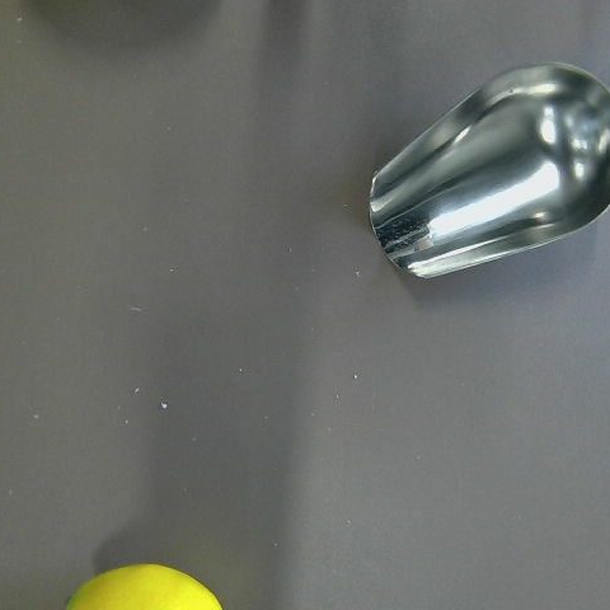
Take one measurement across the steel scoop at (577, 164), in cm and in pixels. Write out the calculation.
Actual size: about 9.1 cm
Endpoints: (547, 64), (594, 219)
Size in the image = sqrt((594 - 547)^2 + (219 - 64)^2) = 162 px
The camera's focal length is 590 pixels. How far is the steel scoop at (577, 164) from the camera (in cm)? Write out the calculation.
Depth = focal length * actual size / size in the image = 590 * 9.1 / 162 = 33.1 cm
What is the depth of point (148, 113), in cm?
36.9
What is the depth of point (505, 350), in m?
0.356
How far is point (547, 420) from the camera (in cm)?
35.3
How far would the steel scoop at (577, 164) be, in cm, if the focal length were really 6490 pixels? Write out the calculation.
Depth = focal length * actual size / size in the image = 6490 * 9.1 / 162 = 364.6 cm
